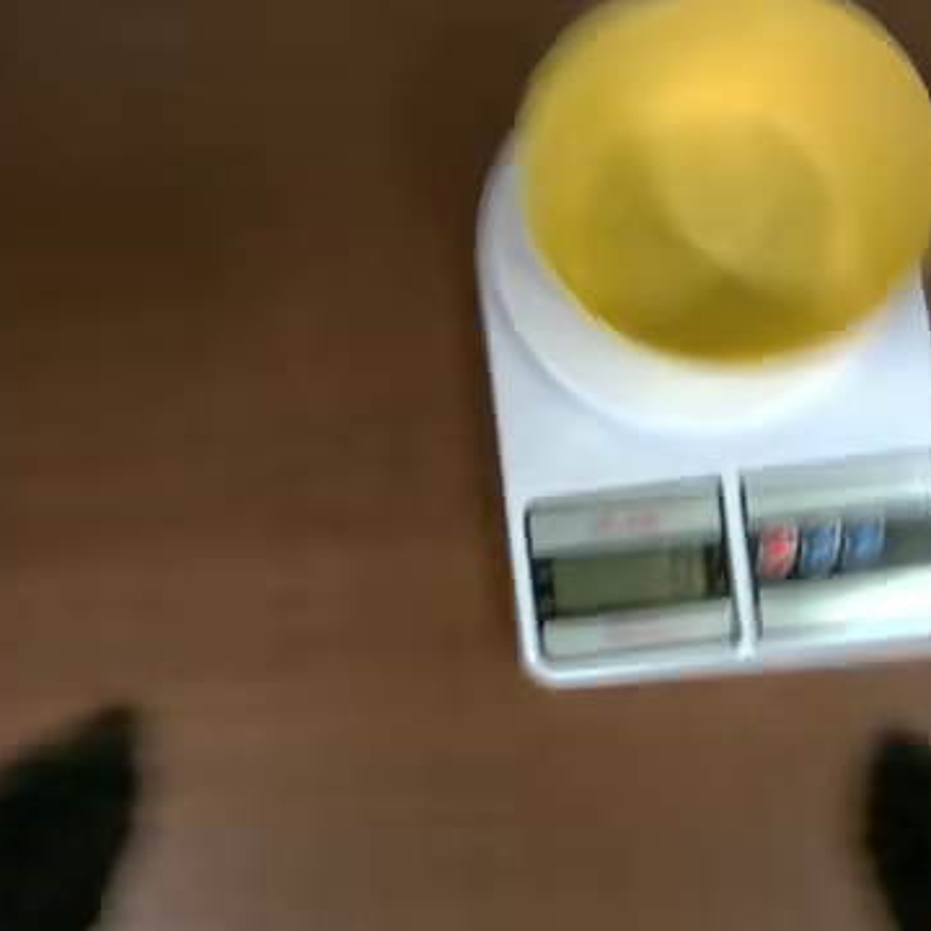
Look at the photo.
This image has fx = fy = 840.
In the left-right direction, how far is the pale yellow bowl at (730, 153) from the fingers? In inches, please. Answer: right by 2.9
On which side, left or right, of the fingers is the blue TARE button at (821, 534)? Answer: right
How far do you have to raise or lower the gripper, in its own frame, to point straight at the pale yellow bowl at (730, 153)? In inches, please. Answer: up by 1.7
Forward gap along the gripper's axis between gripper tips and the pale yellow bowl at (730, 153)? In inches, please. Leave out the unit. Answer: 9.1
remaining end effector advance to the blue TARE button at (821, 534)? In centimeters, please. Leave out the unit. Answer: 17.4
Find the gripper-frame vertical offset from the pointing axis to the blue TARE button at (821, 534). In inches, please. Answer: down by 2.9
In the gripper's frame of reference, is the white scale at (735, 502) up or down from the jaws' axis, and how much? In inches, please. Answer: down by 2.5
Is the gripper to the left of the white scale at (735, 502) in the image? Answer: yes
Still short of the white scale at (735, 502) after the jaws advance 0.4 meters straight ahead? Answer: no
